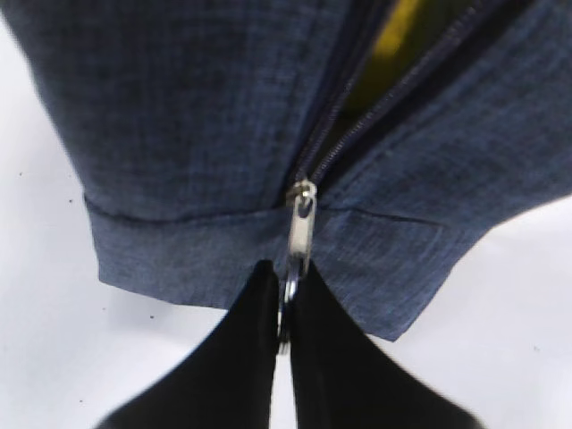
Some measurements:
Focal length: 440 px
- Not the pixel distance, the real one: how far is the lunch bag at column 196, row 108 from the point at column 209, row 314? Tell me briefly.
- My estimate is 129 millimeters.
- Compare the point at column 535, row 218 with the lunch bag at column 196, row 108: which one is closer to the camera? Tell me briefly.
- The lunch bag at column 196, row 108 is closer.
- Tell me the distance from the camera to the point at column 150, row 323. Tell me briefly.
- Roughly 178 millimeters from the viewpoint.
